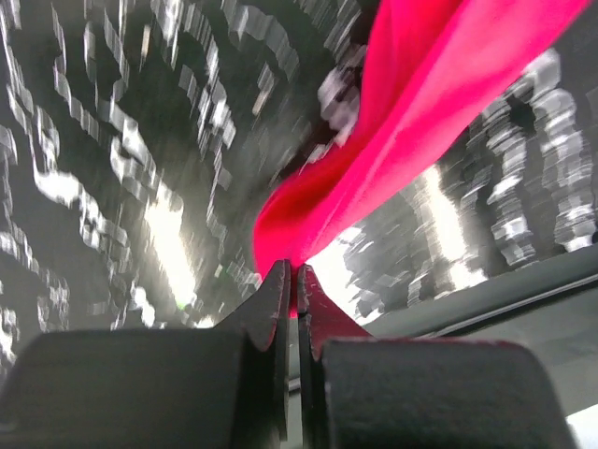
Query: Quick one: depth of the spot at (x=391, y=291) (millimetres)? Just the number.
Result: 306
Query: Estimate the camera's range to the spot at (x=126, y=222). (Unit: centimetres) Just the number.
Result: 26.7
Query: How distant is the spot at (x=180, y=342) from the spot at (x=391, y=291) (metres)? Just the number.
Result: 0.289
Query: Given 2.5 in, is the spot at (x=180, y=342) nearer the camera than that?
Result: yes
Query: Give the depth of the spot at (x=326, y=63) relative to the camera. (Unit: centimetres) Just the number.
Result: 27.2
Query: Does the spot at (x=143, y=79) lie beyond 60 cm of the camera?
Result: no
